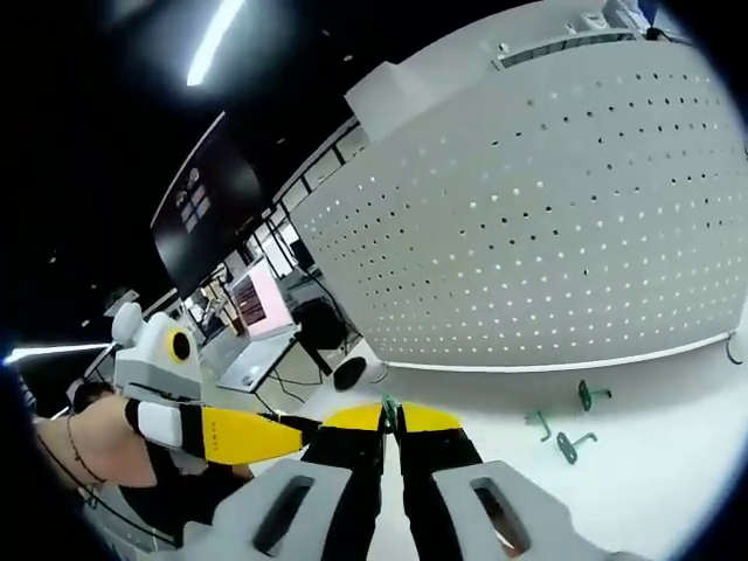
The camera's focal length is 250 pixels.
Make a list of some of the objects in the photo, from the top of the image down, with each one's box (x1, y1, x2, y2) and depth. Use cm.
- large black television: [151, 113, 266, 298]; 54.7 cm
- computer monitor: [230, 258, 293, 338]; 74.2 cm

